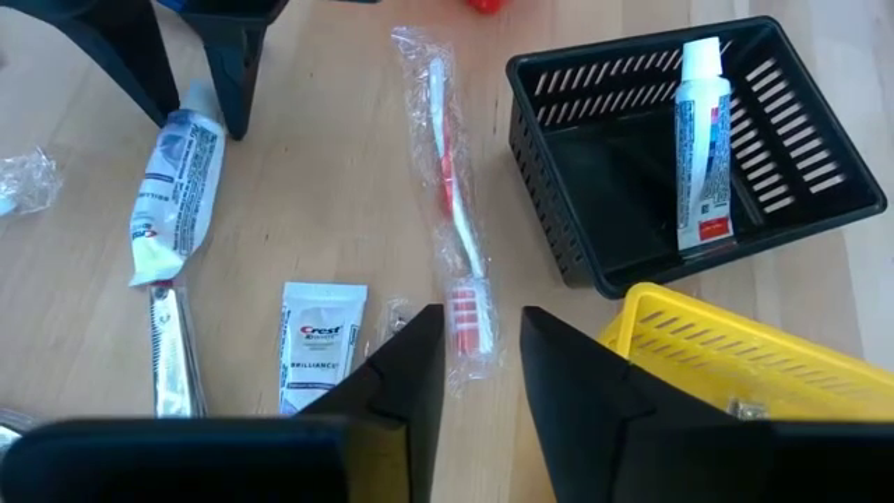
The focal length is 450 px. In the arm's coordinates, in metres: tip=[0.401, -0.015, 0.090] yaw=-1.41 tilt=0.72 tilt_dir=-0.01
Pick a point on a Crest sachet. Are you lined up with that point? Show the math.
Crest sachet: at (321, 350)
Spot straight below the gripper: (436, 367)
Error right in the image ≈ -0.050 m
Error up in the image ≈ 0.005 m
Image right, in the arm's axes = (cos(yaw), sin(yaw)) = (cos(-1.41), sin(-1.41)) = (0.160, -0.987)
Image up, in the arm's axes = (-sin(yaw), cos(yaw)) = (0.987, 0.160)
Move = error right × image right + error up × image up = -0.050 × (0.160, -0.987) + 0.005 × (0.987, 0.160) = (-0.003, 0.050) m
Target = tip + move = (0.401, -0.015) + (-0.003, 0.050) = (0.398, 0.035) m
Length of the move = √((-0.003)² + 0.050²) = 0.050 m
Lined up (within 0.02 m)? 0.050 ≥ 0.02, so no
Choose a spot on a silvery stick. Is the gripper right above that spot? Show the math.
Silvery stick: at (168, 356)
Spot straight below the gripper: (436, 367)
Error right in the image ≈ -0.109 m
Error up in the image ≈ 0.001 m
Image right, in the arm's axes = (cos(yaw), sin(yaw)) = (cos(-1.41), sin(-1.41)) = (0.160, -0.987)
Image up, in the arm's axes = (-sin(yaw), cos(yaw)) = (0.987, 0.160)
Move = error right × image right + error up × image up = -0.109 × (0.160, -0.987) + 0.001 × (0.987, 0.160) = (-0.016, 0.108) m
Target = tip + move = (0.401, -0.015) + (-0.016, 0.108) = (0.385, 0.093) m
Length of the move = √((-0.016)² + 0.108²) = 0.109 m
Lined up (within 0.02 m)? 0.109 ≥ 0.02, so no
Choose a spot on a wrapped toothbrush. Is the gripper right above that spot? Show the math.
Wrapped toothbrush: at (454, 210)
Spot straight below the gripper: (436, 367)
Error right in the image ≈ 0.008 m
Error up in the image ≈ 0.076 m
Image right, in the arm's axes = (cos(yaw), sin(yaw)) = (cos(-1.41), sin(-1.41)) = (0.160, -0.987)
Image up, in the arm's axes = (-sin(yaw), cos(yaw)) = (0.987, 0.160)
Move = error right × image right + error up × image up = 0.008 × (0.160, -0.987) + 0.076 × (0.987, 0.160) = (0.076, 0.004) m
Target = tip + move = (0.401, -0.015) + (0.076, 0.004) = (0.477, -0.011) m
Length of the move = √(0.076² + 0.004²) = 0.076 m
Lined up (within 0.02 m)? 0.076 ≥ 0.02, so no
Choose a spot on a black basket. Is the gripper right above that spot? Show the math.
Black basket: at (587, 154)
Spot straight below the gripper: (436, 367)
Error right in the image ≈ 0.084 m
Error up in the image ≈ 0.116 m
Image right, in the arm's axes = (cos(yaw), sin(yaw)) = (cos(-1.41), sin(-1.41)) = (0.160, -0.987)
Image up, in the arm's axes = (-sin(yaw), cos(yaw)) = (0.987, 0.160)
Move = error right × image right + error up × image up = 0.084 × (0.160, -0.987) + 0.116 × (0.987, 0.160) = (0.128, -0.064) m
Target = tip + move = (0.401, -0.015) + (0.128, -0.064) = (0.529, -0.079) m
Length of the move = √(0.128² + (-0.064)²) = 0.143 m
Lined up (within 0.02 m)? 0.143 ≥ 0.02, so no
